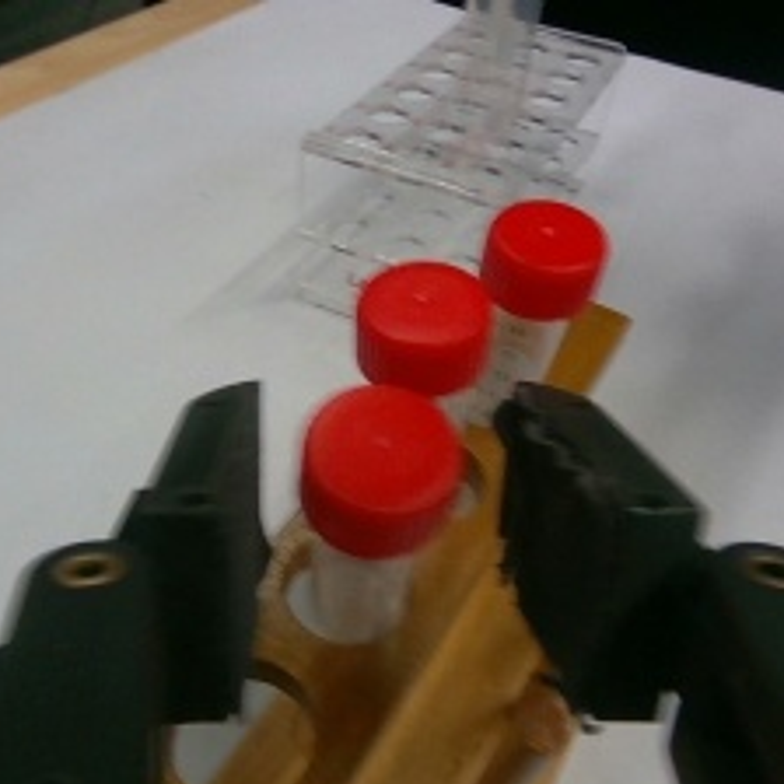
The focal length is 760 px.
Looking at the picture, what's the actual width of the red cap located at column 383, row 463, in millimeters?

The red cap located at column 383, row 463: about 17 millimeters.

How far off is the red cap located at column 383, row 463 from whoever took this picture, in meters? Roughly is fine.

It's about 0.08 meters away.

